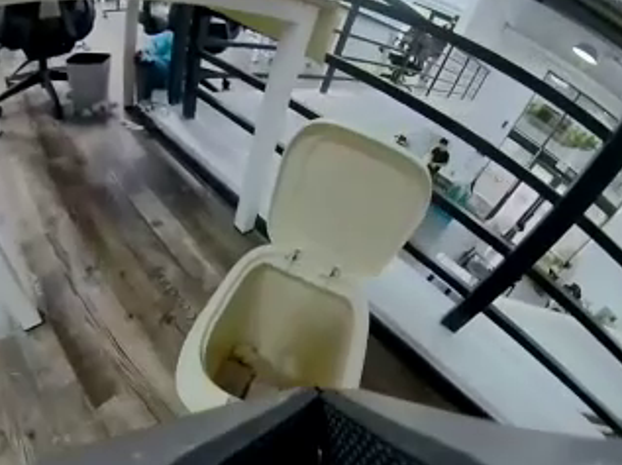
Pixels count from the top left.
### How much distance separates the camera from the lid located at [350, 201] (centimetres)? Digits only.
37

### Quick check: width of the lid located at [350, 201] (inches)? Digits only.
7

